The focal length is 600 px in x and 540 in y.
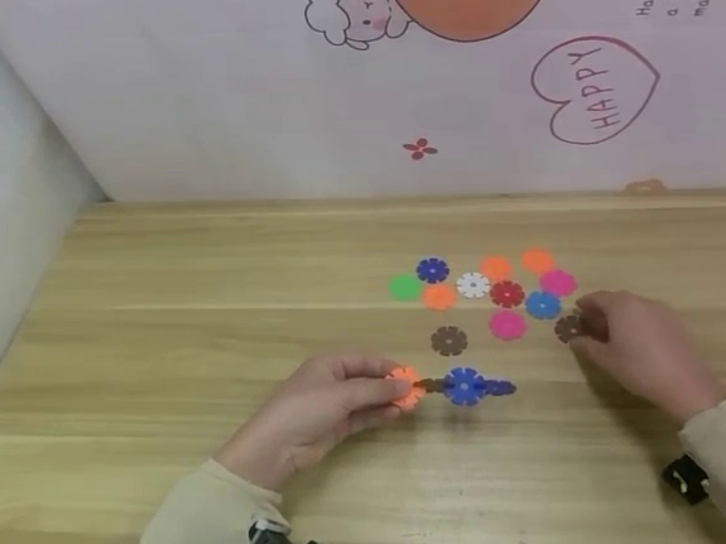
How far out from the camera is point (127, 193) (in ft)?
2.366

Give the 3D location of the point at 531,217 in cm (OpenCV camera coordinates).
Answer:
(18.3, -6.6, 64.5)

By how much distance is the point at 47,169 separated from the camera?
2.086ft

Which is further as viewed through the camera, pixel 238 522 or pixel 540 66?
pixel 540 66

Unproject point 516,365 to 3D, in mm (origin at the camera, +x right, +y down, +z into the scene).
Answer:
(137, 92, 543)

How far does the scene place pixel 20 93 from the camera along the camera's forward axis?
1.879 feet

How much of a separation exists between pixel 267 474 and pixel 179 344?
0.216 metres

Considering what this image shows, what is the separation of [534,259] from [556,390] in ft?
0.503

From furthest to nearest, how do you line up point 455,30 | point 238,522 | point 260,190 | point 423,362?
1. point 260,190
2. point 423,362
3. point 455,30
4. point 238,522

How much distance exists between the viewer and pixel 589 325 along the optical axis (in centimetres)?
55.5

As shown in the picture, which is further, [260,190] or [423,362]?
[260,190]

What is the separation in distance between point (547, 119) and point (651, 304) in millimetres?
219

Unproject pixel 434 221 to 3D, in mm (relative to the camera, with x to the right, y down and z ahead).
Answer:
(78, -62, 650)

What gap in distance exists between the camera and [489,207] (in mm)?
658

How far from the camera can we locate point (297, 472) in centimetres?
43.1

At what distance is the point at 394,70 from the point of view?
52.2cm

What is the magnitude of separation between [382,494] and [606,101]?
42.7 centimetres

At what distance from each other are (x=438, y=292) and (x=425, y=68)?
0.779ft

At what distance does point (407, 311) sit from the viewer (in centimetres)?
58.4

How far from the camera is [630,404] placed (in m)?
0.507

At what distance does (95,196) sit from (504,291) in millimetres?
506

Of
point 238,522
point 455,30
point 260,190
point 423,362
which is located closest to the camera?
point 238,522
